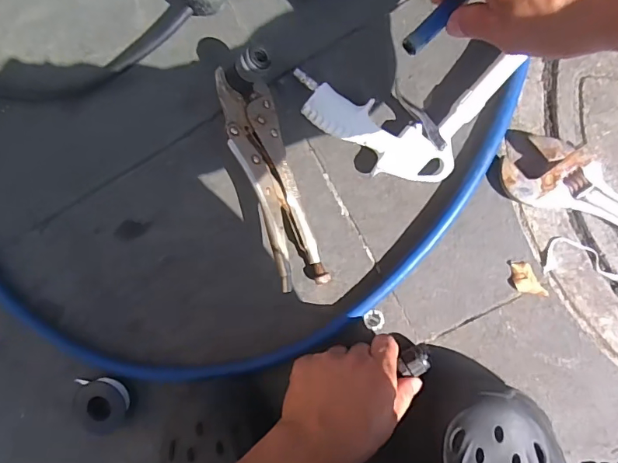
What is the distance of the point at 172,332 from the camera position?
1.576ft

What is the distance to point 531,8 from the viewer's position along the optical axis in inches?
11.11

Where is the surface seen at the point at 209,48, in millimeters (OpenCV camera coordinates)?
(-104, -192, 474)

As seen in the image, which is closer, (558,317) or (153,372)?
(558,317)

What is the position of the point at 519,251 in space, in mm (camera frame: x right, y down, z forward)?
(203, 19, 447)

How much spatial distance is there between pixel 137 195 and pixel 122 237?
0.047m

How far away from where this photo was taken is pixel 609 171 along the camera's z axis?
43.8 cm

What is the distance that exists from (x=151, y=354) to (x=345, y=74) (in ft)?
1.175

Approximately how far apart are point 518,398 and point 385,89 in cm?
31.3

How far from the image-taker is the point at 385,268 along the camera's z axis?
45.8cm

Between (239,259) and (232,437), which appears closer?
(232,437)

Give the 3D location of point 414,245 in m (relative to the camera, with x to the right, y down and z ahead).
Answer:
(0.103, 0.014, 0.452)

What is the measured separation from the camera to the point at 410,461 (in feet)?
1.495

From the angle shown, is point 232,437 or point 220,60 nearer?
point 232,437

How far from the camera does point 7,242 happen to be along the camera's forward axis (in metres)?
0.492

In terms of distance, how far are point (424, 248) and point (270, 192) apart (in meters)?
0.159

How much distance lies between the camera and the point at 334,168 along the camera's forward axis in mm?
463

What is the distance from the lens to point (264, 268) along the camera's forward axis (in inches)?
18.46

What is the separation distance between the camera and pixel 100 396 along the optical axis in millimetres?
467

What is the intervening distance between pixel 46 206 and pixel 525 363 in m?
0.527

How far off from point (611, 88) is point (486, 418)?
1.070ft
